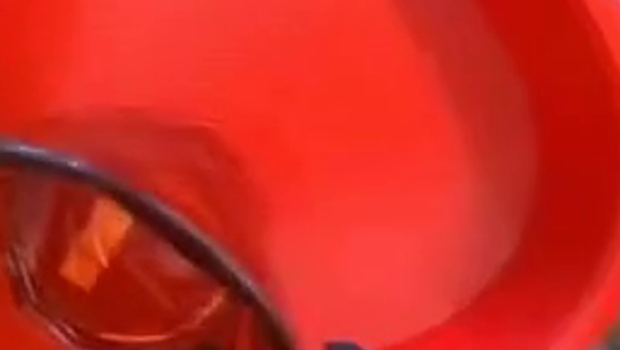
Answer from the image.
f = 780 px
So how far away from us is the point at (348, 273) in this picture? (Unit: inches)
It's about 7.8 inches away.
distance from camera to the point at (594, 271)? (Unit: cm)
The camera is 17.9 centimetres from the point at (594, 271).
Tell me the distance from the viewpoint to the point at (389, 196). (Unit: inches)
It's about 7.7 inches away.
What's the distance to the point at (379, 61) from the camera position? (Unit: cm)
Depth: 18.8 centimetres.
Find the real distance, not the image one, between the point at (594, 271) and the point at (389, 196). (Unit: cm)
I'd say 4.8 centimetres.
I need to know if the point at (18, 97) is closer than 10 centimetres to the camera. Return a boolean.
false
